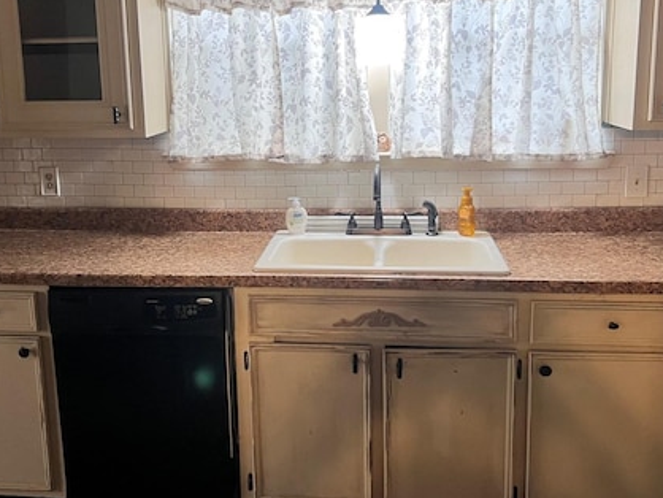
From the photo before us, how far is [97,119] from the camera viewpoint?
240 centimetres

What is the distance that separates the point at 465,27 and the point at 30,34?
1499 millimetres

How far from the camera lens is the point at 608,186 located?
105 inches

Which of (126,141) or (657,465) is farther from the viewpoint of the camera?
(126,141)

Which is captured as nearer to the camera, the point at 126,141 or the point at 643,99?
the point at 643,99

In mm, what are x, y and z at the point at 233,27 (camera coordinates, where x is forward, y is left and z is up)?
(2578, 356, 809)

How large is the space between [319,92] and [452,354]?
3.45 ft

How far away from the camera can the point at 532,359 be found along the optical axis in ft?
7.31

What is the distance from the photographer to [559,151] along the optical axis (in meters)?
2.60

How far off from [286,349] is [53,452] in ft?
2.91

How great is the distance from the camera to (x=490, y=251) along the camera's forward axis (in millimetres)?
2430

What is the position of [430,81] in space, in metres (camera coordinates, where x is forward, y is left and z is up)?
(2.59, -0.36, 0.60)

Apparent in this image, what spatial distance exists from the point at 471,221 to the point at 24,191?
5.70 feet

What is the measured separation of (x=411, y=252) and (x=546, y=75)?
784mm

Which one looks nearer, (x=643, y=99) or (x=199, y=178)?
(x=643, y=99)

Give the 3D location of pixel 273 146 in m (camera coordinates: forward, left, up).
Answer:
(2.67, 0.22, 0.38)

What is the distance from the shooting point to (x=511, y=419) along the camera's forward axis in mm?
2276

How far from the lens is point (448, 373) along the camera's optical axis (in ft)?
7.39

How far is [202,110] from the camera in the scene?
2666 mm

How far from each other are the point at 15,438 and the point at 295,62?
1.62 meters

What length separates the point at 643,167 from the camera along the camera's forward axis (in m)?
2.63
